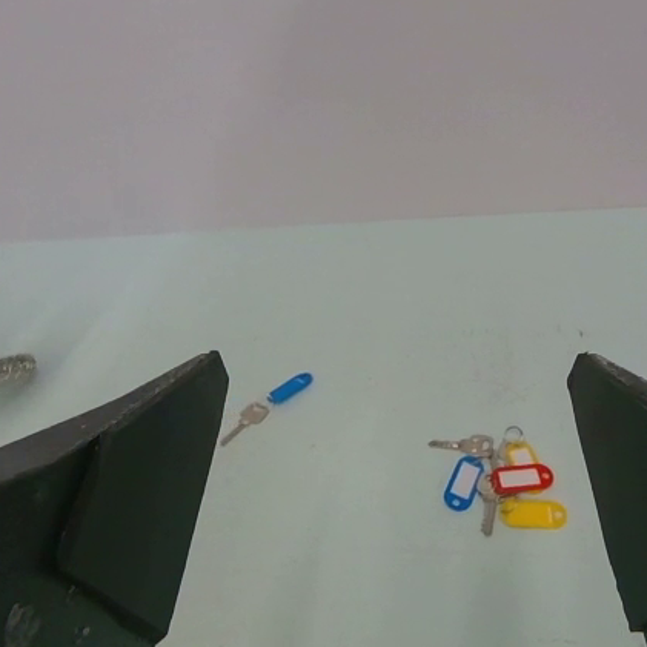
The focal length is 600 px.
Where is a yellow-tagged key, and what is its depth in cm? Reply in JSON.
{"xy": [520, 512], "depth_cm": 44.4}
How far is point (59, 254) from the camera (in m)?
0.854
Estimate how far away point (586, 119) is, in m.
0.679
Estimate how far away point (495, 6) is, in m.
0.616
